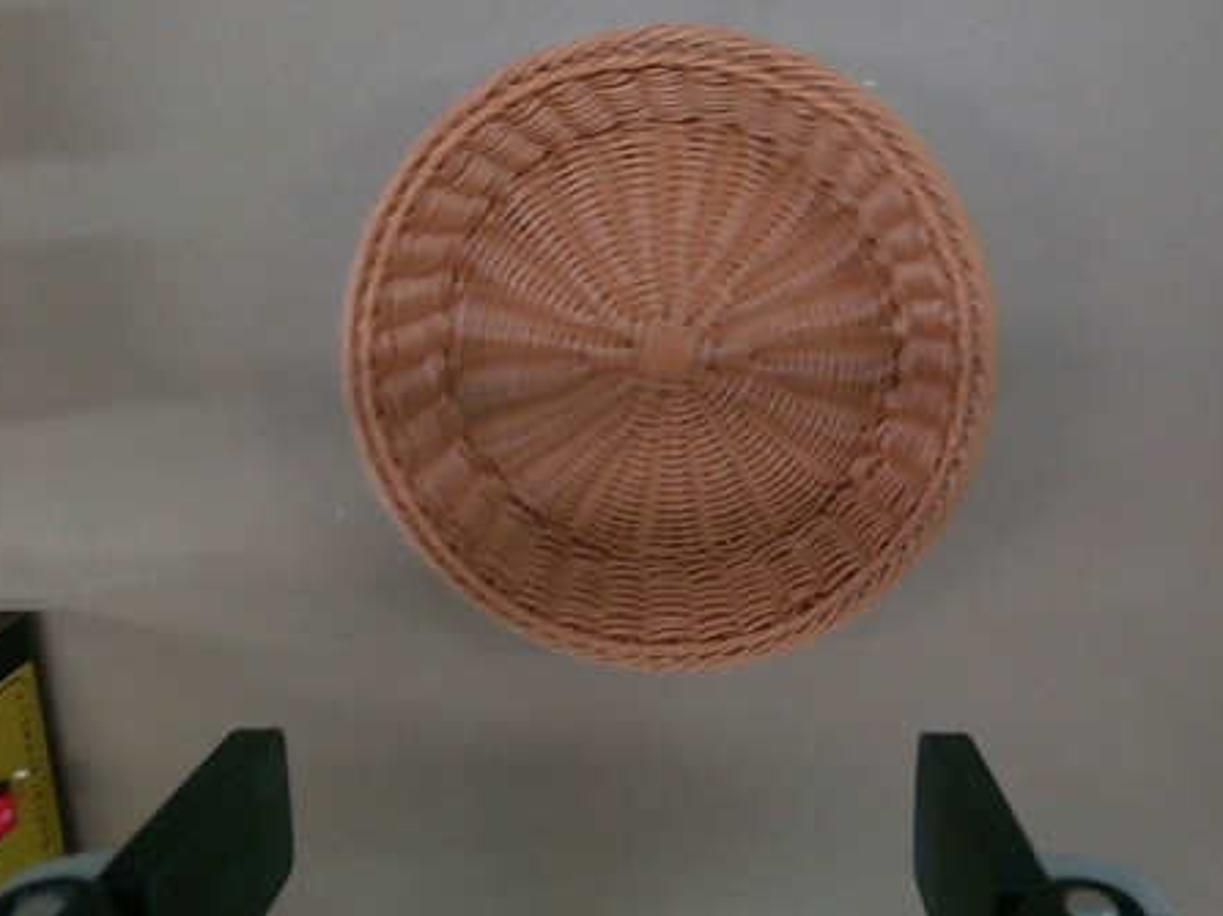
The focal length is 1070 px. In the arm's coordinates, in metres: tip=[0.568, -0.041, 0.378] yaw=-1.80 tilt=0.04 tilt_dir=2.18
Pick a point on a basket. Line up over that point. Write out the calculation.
Basket: pixel (667, 338)
Where the gripper would land: (678, 370)
Error right in the picture ≈ -0.006 m
Error up in the picture ≈ 0.016 m
Picture right, in the arm's axes = (cos(yaw), sin(yaw)) = (cos(-1.80), sin(-1.80)) = (-0.227, -0.974)
Picture up, in the arm's axes = (-sin(yaw), cos(yaw)) = (0.974, -0.227)
Move = error right × picture right + error up × picture up = -0.006 × (-0.227, -0.974) + 0.016 × (0.974, -0.227) = (0.017, 0.002) m
Target = tip + move = (0.568, -0.041) + (0.017, 0.002) = (0.585, -0.039) m
Distance to move = √(0.017² + 0.002²) = 0.017 m
Lined up before moving (within 0.02 m)? 0.017 < 0.02, so yes
